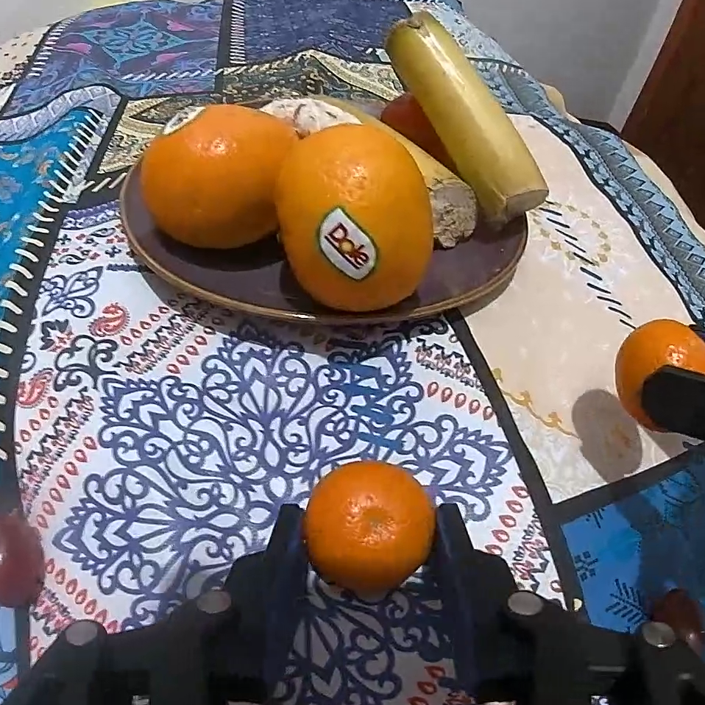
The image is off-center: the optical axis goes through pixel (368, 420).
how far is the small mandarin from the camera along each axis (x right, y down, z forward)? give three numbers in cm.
(-0.1, 2.9, 10.2)

